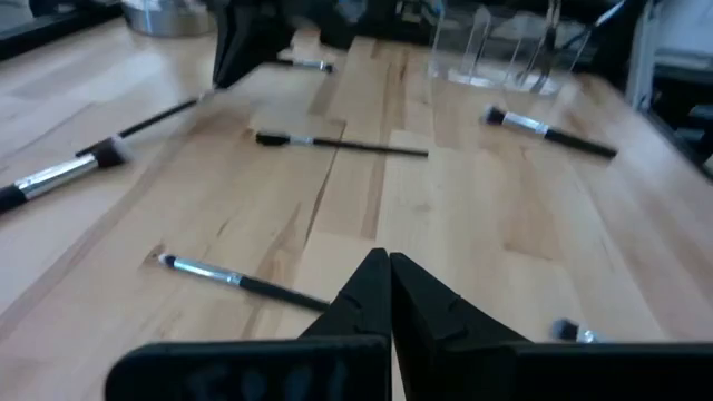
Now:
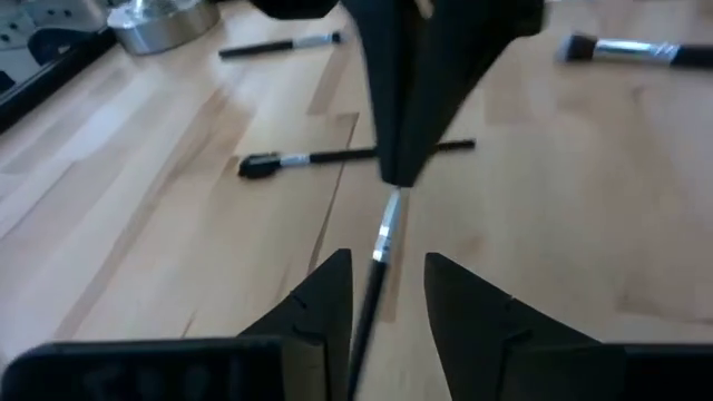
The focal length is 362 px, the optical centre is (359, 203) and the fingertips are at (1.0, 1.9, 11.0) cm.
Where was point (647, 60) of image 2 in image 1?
[531, 131]
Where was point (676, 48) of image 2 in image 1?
[548, 127]
